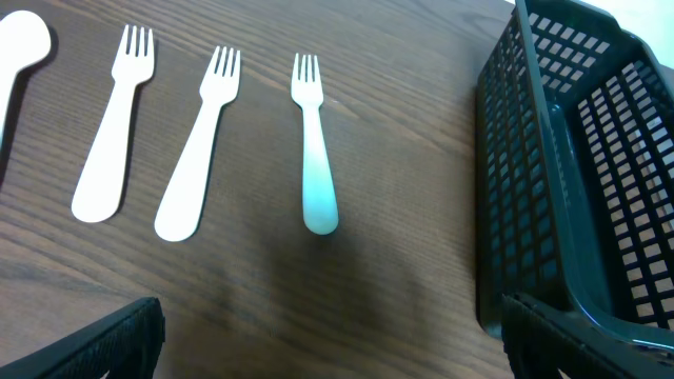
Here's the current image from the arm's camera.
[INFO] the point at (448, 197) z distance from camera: 26.1cm
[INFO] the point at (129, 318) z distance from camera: 8.0cm
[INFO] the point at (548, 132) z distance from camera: 19.0cm
